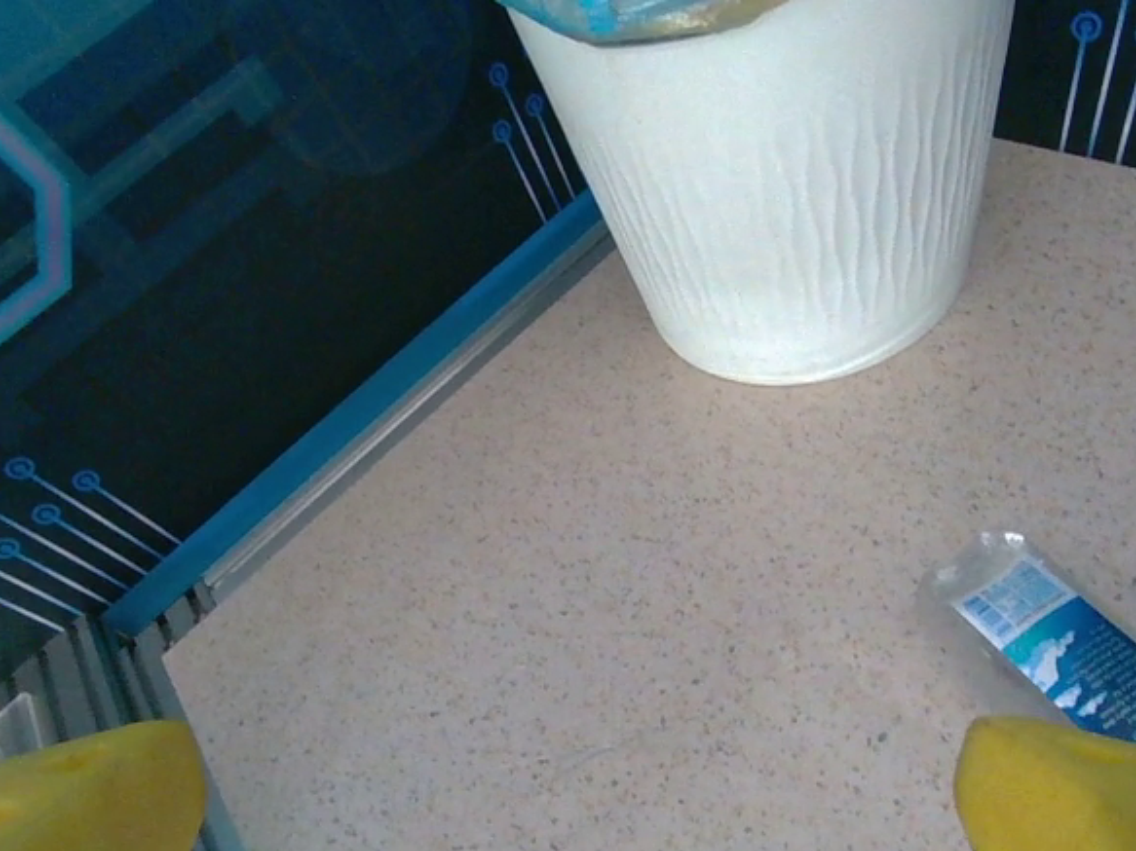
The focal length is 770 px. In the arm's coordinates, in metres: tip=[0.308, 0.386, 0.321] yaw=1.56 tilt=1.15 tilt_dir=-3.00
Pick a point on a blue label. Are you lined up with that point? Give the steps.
Blue label: pixel (1066, 659)
Spot straight below the gripper: below the picture
Gap right in the picture: about 0.125 m
Gap up in the picture: about 0.099 m
Picture right, in the arm's axes = (cos(yaw), sin(yaw)) = (cos(1.56), sin(1.56)) = (0.011, 1.000)
Picture up, in the arm's axes = (-sin(yaw), cos(yaw)) = (-1.000, 0.011)
Move = gap right * picture right + gap up * picture up = 0.125 * (0.011, 1.000) + 0.099 * (-1.000, 0.011) = (-0.098, 0.126) m
New position = tip + move = (0.308, 0.386) + (-0.098, 0.126) = (0.210, 0.512) m
Distance to move = sqrt((-0.098)^2 + 0.126^2) = 0.160 m
Lined up (within 0.02 m)? 0.160 >= 0.02, so no
